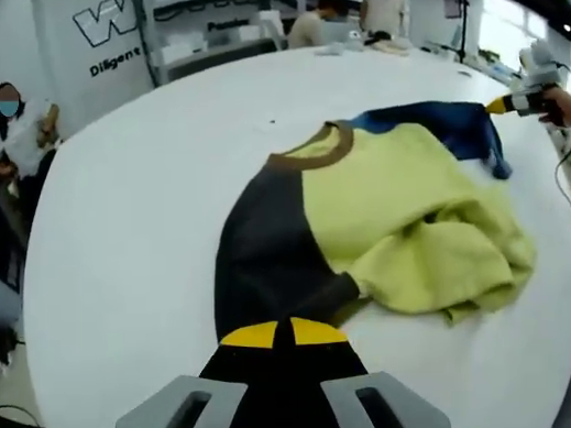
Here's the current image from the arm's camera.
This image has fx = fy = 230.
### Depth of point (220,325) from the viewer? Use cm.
Around 15cm.

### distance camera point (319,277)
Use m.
Around 0.17m.

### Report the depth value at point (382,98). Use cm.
Around 43cm.

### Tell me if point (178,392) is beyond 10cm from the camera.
No.

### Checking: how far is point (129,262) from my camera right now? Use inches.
Around 8in.

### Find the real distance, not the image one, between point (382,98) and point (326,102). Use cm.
Around 14cm.

